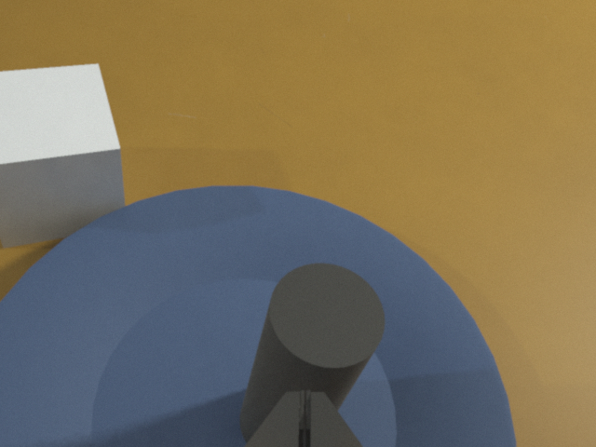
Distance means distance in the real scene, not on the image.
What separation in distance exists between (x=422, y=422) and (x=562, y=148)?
21.8cm

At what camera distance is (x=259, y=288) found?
0.27 metres

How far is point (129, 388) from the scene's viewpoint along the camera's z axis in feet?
0.78

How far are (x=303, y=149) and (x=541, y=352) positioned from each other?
0.16 m

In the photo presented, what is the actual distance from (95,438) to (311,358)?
109 mm

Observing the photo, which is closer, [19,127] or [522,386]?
[19,127]

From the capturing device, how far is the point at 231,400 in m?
0.24

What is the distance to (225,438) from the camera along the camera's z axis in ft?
0.76

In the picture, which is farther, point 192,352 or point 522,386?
point 522,386

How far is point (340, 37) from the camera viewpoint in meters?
0.41

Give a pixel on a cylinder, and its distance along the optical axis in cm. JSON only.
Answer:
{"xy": [312, 340], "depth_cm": 16.4}

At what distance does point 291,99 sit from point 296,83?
0.050 ft

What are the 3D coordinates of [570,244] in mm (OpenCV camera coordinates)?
(149, 11, 329)

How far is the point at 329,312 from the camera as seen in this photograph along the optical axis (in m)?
0.17

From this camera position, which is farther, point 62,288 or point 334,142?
point 334,142

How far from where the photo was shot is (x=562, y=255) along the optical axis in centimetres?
32.3

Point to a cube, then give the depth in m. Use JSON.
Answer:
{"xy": [44, 151], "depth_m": 0.237}

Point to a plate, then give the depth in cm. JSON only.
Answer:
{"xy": [190, 328], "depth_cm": 25.6}

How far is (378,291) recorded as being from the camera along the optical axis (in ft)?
0.90

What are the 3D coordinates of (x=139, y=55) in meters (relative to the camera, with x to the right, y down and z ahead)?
(-0.094, -0.100, 0.361)
